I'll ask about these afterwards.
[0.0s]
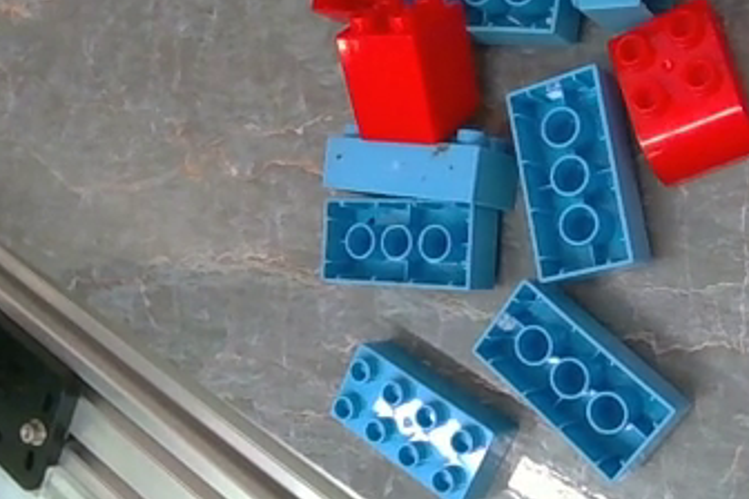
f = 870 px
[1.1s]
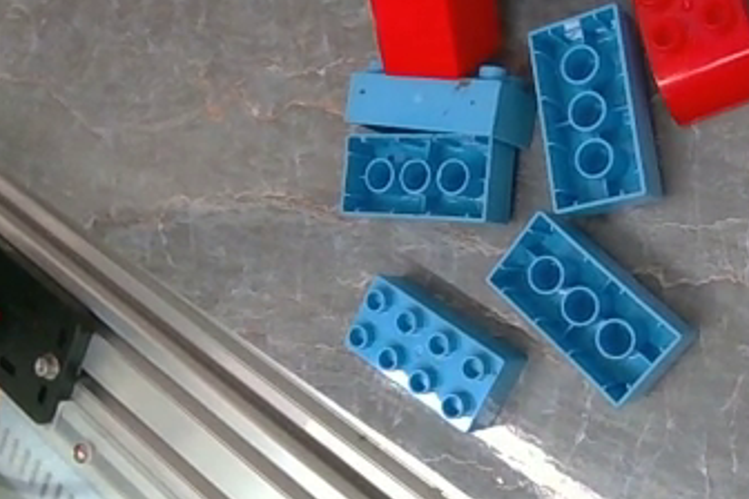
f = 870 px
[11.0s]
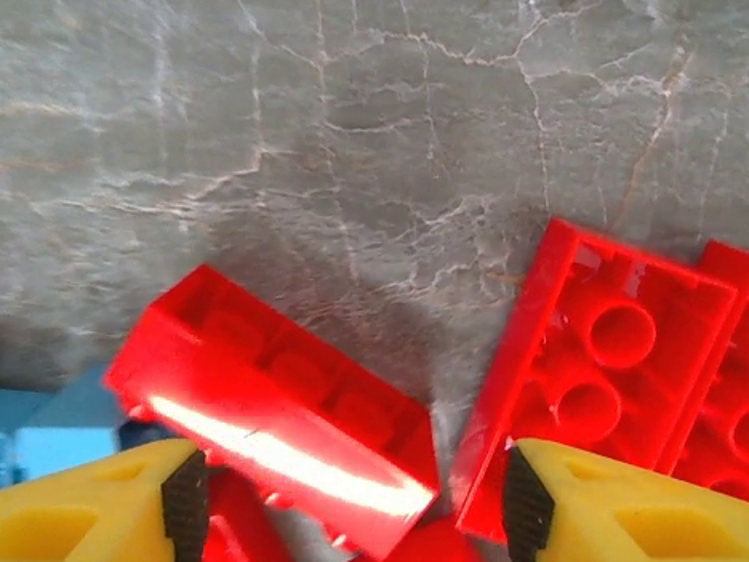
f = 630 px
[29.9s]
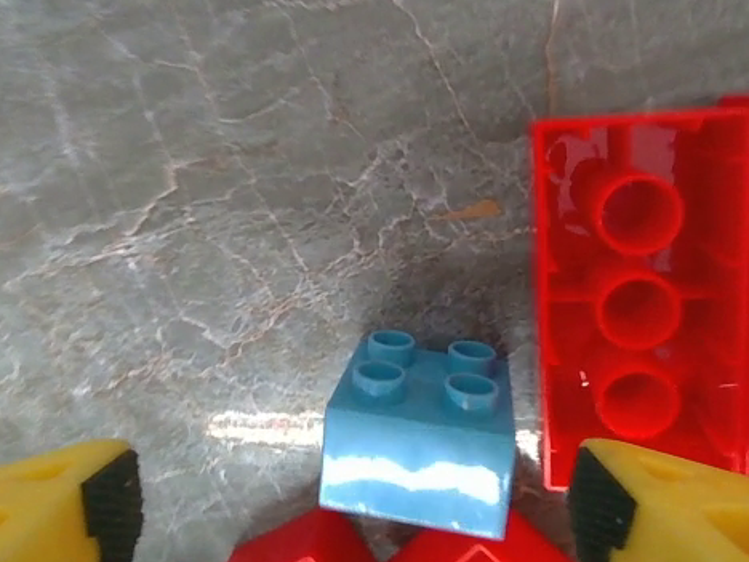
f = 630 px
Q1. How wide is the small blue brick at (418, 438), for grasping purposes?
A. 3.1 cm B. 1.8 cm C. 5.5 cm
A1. A

